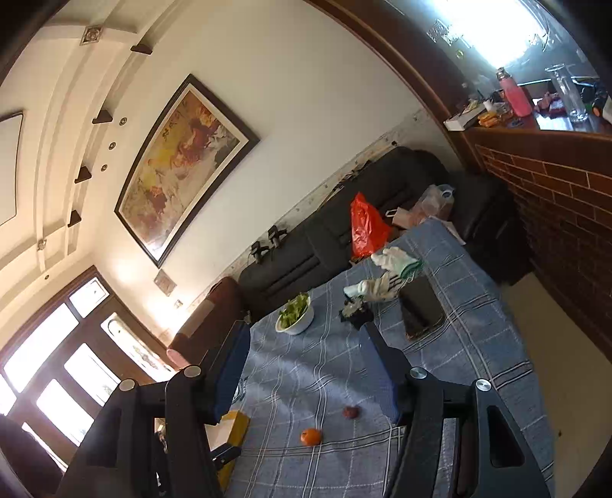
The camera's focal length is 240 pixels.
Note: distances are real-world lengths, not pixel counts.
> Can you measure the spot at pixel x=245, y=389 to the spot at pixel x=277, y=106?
6.0 feet
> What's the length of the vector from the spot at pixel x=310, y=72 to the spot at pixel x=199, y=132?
3.5 feet
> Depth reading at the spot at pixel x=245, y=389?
2.2 feet
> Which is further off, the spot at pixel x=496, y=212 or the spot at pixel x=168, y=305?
the spot at pixel x=168, y=305
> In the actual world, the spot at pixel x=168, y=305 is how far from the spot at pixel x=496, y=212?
11.2 feet
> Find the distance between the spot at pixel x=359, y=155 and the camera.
5.1 feet
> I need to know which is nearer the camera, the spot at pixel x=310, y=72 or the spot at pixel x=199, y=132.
the spot at pixel x=310, y=72
